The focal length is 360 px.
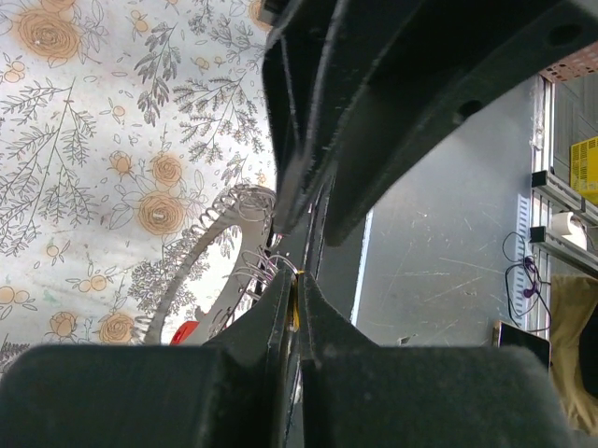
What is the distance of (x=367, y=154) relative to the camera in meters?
0.14

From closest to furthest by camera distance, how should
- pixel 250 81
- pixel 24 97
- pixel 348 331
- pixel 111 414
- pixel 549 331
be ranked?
pixel 111 414 < pixel 348 331 < pixel 24 97 < pixel 250 81 < pixel 549 331

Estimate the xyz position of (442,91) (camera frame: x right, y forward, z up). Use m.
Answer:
(0.045, 0.115, 0.044)

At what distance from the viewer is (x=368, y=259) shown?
452 millimetres

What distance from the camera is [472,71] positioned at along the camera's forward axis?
0.11 m

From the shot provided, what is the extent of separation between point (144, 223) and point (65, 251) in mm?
64

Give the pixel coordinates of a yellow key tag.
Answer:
[295,303]

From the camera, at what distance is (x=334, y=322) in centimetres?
9.0

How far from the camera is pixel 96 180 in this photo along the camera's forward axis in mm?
307

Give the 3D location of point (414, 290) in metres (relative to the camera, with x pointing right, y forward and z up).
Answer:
(0.152, 0.489, -0.084)

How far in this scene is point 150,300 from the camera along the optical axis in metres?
0.32

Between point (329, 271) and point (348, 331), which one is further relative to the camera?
point (329, 271)

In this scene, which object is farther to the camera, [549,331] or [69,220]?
[549,331]

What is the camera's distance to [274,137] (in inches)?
6.37

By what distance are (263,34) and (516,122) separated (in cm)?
53.3

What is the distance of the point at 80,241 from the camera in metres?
0.29

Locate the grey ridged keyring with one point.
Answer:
(199, 247)

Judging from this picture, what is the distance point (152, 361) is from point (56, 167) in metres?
0.32

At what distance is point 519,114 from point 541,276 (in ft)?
1.03
